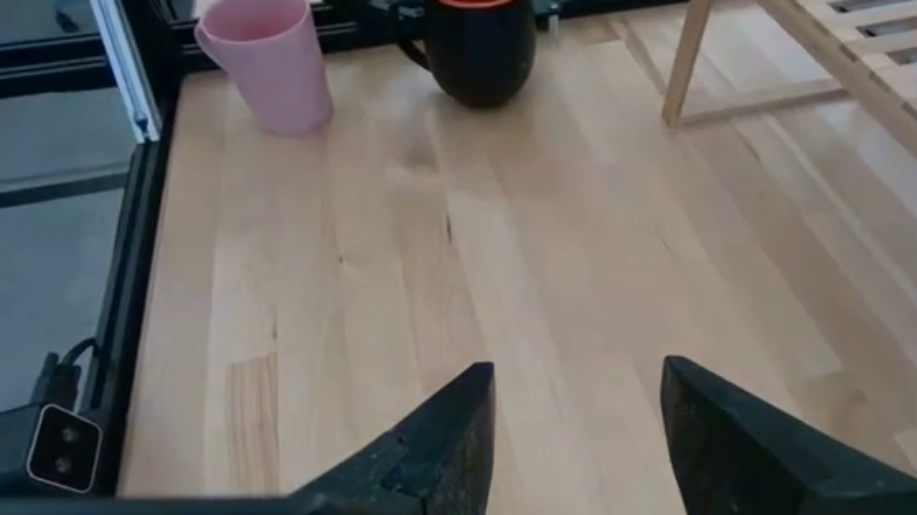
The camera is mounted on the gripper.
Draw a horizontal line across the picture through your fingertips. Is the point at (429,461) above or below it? Below
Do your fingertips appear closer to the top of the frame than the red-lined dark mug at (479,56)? No
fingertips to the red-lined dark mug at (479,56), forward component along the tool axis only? 16.3in
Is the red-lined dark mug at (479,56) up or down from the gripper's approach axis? Up
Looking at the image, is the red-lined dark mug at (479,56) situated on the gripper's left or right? Left
